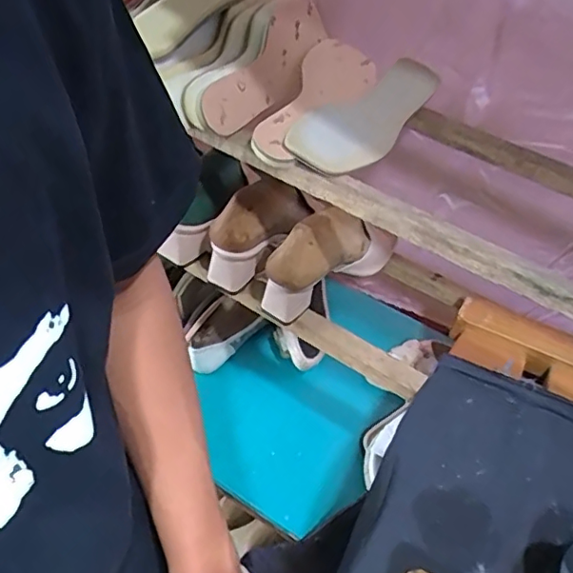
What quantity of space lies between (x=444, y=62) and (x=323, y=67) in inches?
11.32

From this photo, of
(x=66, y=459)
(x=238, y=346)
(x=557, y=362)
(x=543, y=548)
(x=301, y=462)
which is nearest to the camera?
(x=66, y=459)

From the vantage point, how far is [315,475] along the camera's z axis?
0.823m

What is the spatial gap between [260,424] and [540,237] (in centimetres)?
56.5

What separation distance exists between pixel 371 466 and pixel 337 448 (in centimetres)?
8.0

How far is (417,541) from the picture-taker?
20.36 inches

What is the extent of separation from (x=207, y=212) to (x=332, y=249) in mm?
171

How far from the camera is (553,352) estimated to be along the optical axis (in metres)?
0.651

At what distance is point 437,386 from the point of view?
0.631 m

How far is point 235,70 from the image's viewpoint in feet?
1.948

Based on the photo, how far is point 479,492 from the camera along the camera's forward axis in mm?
549

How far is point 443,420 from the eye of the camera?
0.604 meters

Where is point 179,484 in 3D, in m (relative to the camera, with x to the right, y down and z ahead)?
(-0.083, 0.153, 0.443)

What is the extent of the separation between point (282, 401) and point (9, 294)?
699mm

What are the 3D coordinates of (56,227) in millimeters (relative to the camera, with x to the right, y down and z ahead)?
(-102, -26, 254)

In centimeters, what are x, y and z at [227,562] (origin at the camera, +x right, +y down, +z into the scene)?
(-4.7, 21.9, 45.4)

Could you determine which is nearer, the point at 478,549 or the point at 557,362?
the point at 478,549

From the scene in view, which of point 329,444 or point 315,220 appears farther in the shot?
point 329,444

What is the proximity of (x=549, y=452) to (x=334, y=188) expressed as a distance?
34.0 centimetres

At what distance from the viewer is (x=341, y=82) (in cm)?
66.9

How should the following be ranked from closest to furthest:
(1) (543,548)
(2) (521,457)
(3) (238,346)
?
(1) (543,548) → (2) (521,457) → (3) (238,346)

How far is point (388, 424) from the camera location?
80.7 centimetres

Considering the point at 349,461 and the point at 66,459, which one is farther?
the point at 349,461
